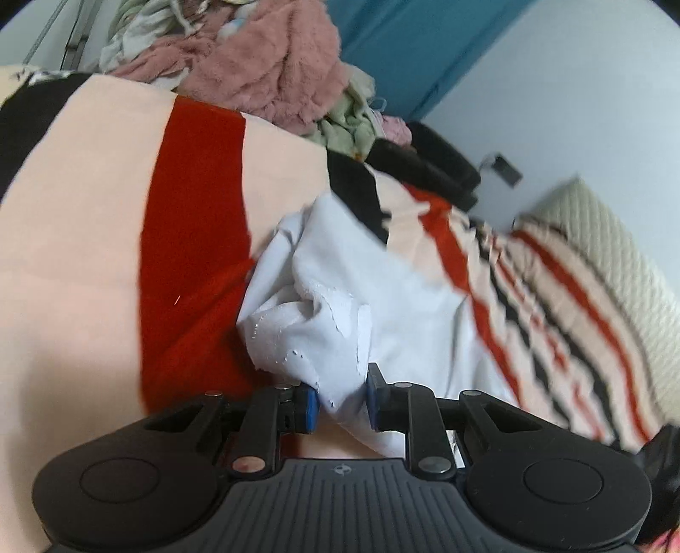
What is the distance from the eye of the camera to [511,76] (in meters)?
1.263

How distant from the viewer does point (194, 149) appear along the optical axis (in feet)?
0.866

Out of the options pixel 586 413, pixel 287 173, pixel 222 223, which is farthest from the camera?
pixel 586 413

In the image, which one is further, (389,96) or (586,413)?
(389,96)

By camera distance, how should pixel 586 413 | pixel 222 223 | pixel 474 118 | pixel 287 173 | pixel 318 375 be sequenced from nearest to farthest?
pixel 318 375 → pixel 222 223 → pixel 287 173 → pixel 586 413 → pixel 474 118

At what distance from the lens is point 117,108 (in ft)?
0.698

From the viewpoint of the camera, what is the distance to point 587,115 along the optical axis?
3.222 feet

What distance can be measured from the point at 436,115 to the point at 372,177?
157.1cm

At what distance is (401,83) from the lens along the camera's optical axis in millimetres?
1472

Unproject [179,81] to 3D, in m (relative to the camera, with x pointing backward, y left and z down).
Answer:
(-0.630, 0.452, -0.590)

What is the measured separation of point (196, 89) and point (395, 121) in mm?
1025

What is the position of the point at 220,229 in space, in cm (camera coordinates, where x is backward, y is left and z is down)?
(-23.4, 9.9, -5.3)

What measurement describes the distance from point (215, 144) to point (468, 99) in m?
1.768

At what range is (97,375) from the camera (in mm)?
115

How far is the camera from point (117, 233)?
0.548ft

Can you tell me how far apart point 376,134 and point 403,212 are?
0.778 m

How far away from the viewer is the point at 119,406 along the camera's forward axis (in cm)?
11.6

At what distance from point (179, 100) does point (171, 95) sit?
1.3 cm

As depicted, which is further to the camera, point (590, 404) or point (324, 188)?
point (590, 404)

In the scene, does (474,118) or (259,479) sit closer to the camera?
(259,479)

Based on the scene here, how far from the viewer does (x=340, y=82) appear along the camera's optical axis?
0.895 metres

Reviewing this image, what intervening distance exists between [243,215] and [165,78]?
753 mm

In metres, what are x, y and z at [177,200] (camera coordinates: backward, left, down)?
(-0.218, 0.133, -0.075)
